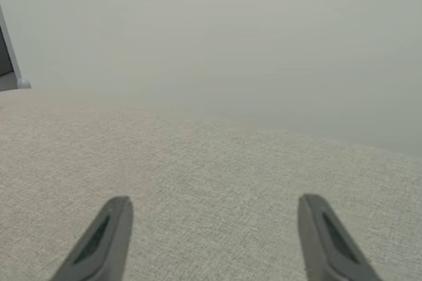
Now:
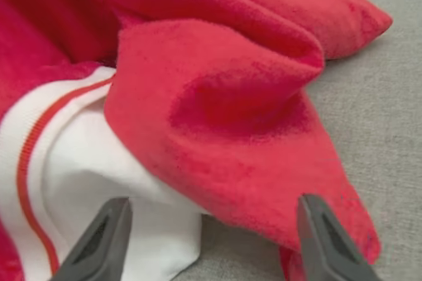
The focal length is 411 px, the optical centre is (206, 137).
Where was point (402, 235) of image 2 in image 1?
out of view
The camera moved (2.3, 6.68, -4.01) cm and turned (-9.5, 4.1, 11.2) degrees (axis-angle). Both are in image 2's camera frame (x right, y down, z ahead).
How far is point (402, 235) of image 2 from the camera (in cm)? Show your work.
In image 1: out of view, so can't triangulate
Depth ≈ 14.4 cm
